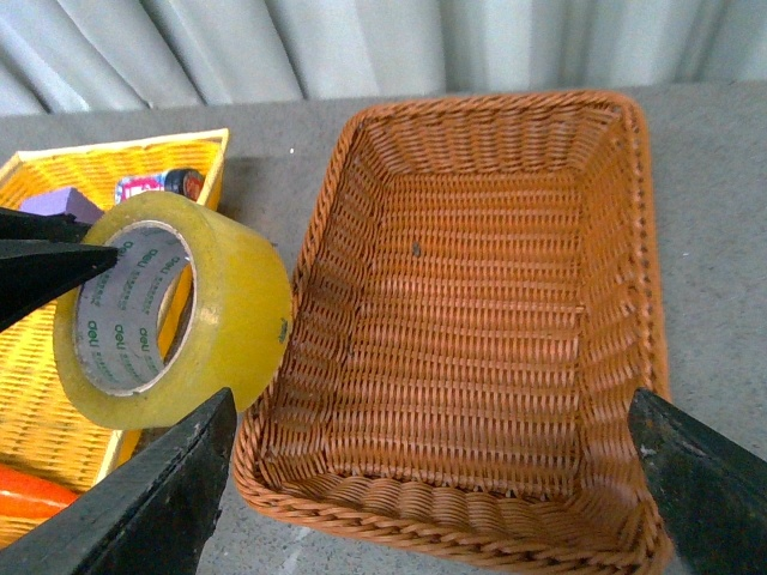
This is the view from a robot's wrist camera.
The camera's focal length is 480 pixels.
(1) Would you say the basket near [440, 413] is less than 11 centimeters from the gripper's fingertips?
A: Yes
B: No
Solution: B: No
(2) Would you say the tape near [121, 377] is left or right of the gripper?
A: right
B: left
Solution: B: left
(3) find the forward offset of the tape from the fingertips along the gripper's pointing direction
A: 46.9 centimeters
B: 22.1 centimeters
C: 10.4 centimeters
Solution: C: 10.4 centimeters
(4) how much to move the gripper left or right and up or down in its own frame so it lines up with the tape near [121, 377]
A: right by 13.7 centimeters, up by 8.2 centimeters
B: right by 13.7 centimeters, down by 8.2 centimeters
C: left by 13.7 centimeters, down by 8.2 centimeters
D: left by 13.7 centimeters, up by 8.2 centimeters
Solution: C: left by 13.7 centimeters, down by 8.2 centimeters
